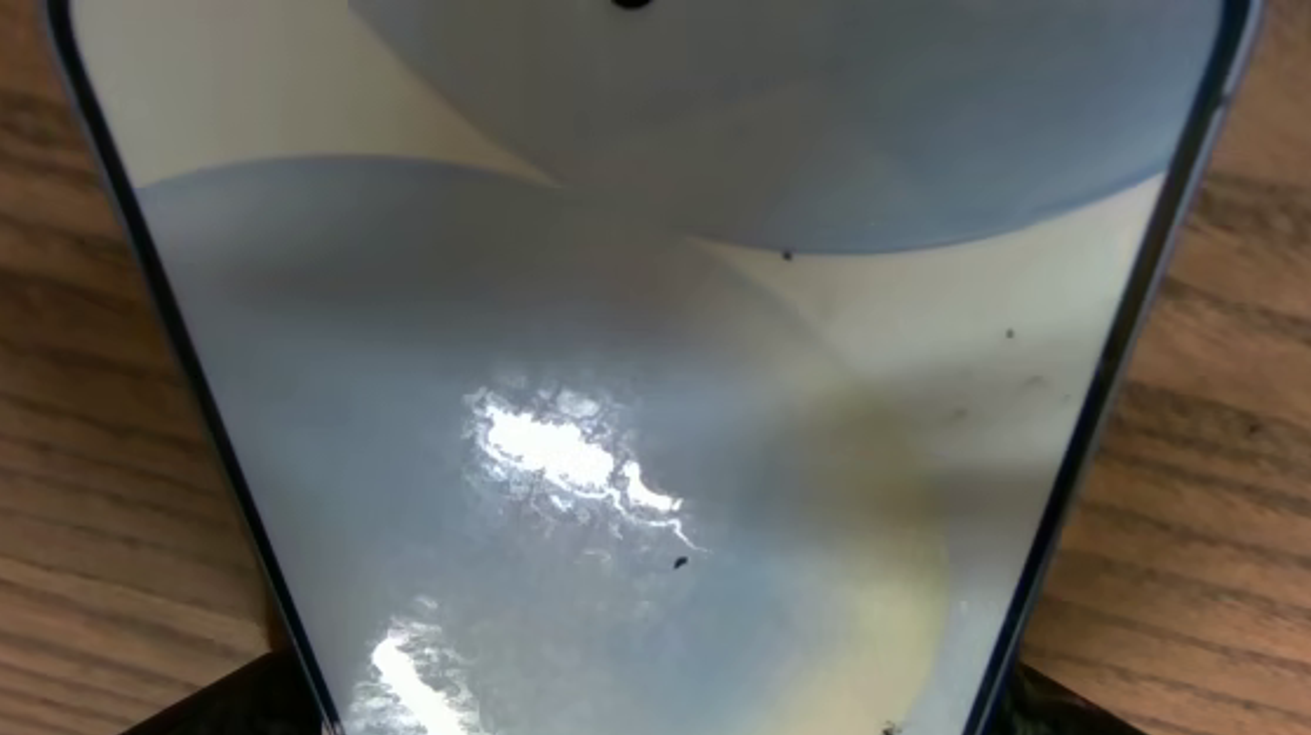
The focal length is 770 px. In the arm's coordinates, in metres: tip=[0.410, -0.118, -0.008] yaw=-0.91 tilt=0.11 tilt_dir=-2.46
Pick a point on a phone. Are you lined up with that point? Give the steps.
Phone: at (651, 282)
Where the gripper would land: (642, 693)
Offset right in the image ≈ 0.001 m
Offset up in the image ≈ 0.056 m
Image right, in the arm's axes = (cos(yaw), sin(yaw)) = (cos(-0.91), sin(-0.91)) = (0.614, -0.790)
Image up, in the arm's axes = (-sin(yaw), cos(yaw)) = (0.790, 0.614)
Move = offset right × image right + offset up × image up = 0.001 × (0.614, -0.790) + 0.056 × (0.790, 0.614) = (0.045, 0.034) m
Target = tip + move = (0.410, -0.118) + (0.045, 0.034) = (0.455, -0.084) m
Distance to move = √(0.045² + 0.034²) = 0.056 m
Lined up (within 0.02 m)? 0.056 ≥ 0.02, so no
